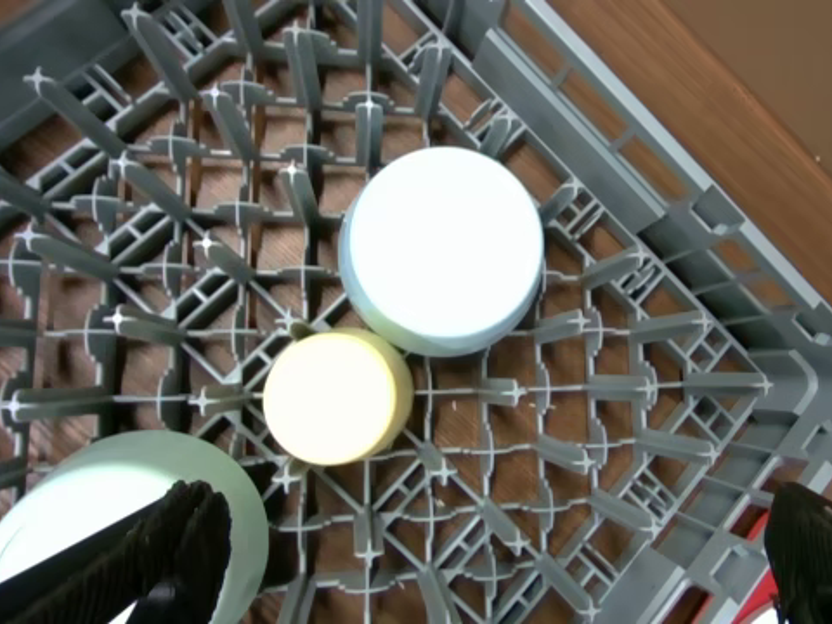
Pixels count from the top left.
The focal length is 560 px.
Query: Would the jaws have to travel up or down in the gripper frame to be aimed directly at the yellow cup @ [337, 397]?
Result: Down
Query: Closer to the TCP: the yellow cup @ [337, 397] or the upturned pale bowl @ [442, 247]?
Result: The yellow cup
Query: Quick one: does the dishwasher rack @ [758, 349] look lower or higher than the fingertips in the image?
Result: Higher
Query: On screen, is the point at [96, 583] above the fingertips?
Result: No
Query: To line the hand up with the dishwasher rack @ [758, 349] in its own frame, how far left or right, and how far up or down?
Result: 0.185 m to the right; 0.126 m down
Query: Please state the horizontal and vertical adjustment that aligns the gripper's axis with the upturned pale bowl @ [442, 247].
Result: 0.028 m to the left; 0.023 m down
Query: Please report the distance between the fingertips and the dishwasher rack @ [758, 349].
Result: 0.356 m
